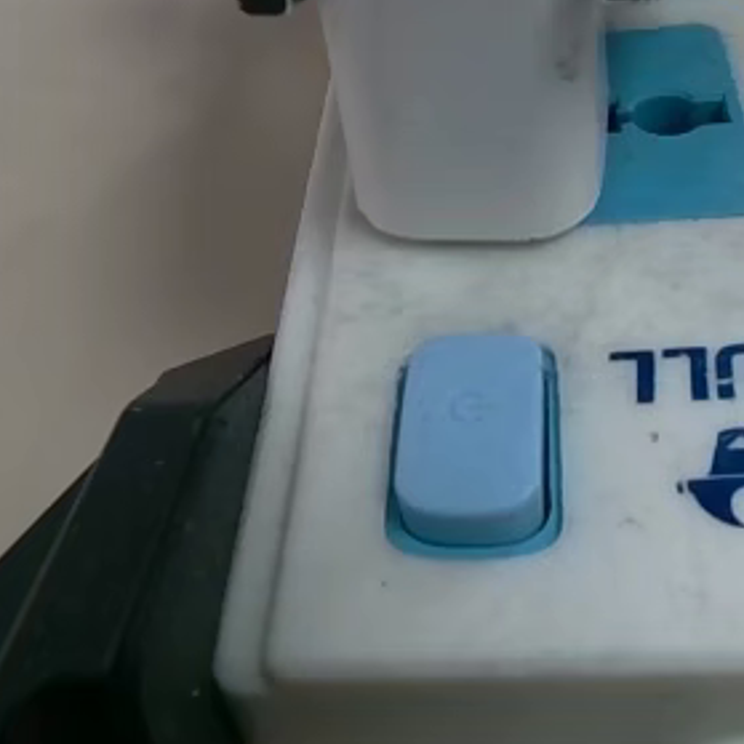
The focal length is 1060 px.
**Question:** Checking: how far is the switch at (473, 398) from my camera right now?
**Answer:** 8.4 cm

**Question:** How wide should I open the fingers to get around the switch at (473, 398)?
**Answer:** 1.2 cm

